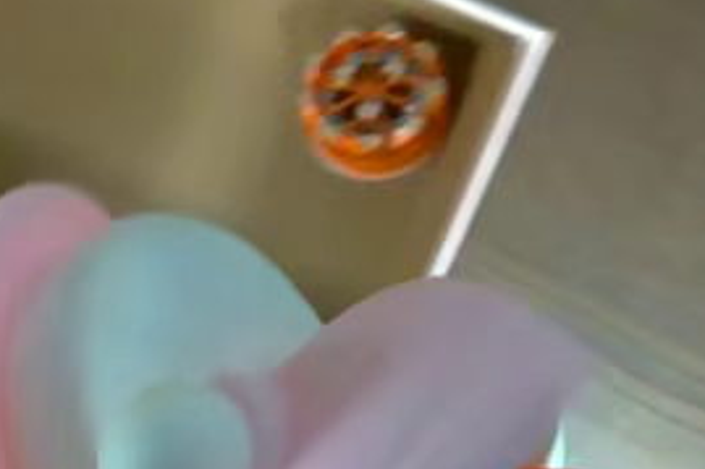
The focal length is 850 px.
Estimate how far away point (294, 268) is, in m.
0.343
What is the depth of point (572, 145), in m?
0.326
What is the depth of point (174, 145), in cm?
33.5
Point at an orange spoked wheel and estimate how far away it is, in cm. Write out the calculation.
Pixel: (373, 98)
Endpoints: (302, 103), (449, 103)
Size in pixels = 449 - 302 = 147 px
Real size ~ 5.1 cm
Distance = focal length * real size / size in pixels = 850 * 5.1 / 147 = 29.5 cm
